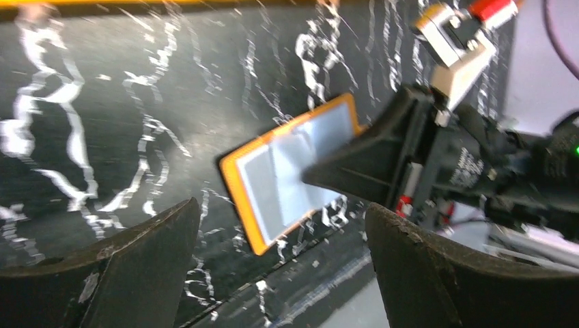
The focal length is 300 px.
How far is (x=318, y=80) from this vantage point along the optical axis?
28.5cm

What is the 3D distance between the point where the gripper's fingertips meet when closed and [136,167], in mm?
115

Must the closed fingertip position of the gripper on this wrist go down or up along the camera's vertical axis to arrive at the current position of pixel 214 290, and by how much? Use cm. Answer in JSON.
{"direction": "down", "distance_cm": 9.4}

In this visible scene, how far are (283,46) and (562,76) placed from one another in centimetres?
62.2

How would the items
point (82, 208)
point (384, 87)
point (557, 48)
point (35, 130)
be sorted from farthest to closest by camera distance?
1. point (557, 48)
2. point (384, 87)
3. point (82, 208)
4. point (35, 130)

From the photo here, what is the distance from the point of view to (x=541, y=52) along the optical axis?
1.873ft

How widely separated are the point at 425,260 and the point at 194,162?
18.4 centimetres

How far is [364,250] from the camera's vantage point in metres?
0.405

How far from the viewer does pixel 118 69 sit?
0.601 ft

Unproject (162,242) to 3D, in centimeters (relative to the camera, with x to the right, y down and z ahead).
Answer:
(-4.2, 2.7, 10.3)

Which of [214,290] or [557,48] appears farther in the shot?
[557,48]

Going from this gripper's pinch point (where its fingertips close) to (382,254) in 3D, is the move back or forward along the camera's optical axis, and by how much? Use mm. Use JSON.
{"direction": "back", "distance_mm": 32}

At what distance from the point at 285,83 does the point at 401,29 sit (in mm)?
182

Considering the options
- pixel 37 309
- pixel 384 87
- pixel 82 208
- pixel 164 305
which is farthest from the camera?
pixel 384 87

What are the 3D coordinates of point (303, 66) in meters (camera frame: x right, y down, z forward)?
(0.018, -0.092, 0.270)

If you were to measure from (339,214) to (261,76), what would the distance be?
18.9cm

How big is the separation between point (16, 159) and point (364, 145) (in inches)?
9.16

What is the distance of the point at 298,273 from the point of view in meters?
0.335

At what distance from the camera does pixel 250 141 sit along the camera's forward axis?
0.834ft

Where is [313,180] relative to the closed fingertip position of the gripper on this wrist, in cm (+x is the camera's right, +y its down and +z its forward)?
(3.0, -0.5, 13.0)

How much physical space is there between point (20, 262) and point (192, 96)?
147mm

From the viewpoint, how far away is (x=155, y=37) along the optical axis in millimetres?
191

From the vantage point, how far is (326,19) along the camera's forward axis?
0.274 m

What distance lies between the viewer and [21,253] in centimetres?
17.5

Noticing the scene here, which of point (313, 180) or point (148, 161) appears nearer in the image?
point (148, 161)

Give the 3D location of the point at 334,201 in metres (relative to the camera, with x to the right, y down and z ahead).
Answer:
(0.057, 0.040, 0.340)

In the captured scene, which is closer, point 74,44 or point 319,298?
point 74,44
